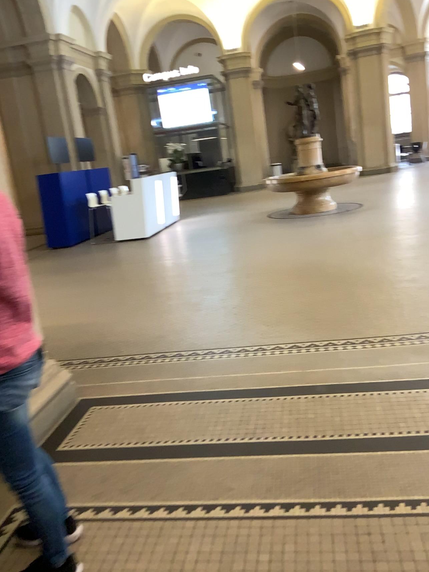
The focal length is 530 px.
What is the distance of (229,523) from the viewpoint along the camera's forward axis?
6.86ft

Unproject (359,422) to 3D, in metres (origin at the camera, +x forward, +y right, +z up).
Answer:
(2.67, 0.73, -0.69)

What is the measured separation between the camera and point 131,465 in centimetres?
258

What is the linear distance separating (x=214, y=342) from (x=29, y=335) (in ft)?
8.24

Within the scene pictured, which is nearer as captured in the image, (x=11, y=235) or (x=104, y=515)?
(x=11, y=235)

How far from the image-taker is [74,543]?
2.12 m

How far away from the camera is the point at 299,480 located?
2.26 m

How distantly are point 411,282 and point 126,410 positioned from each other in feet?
9.44

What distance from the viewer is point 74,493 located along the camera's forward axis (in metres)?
2.44

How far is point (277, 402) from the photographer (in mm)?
3022

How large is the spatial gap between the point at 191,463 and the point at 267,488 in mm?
424

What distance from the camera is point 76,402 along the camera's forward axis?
335 cm

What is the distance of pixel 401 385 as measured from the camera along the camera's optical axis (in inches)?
118

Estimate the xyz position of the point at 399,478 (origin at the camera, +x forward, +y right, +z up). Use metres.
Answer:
(2.16, 0.75, -0.78)

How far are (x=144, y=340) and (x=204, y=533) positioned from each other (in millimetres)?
2426

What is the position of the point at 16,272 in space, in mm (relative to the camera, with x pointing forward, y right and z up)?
(1647, -607, 40)

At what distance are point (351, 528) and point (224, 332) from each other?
2.45m

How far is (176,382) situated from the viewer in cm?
349

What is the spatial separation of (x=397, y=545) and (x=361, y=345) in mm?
1908
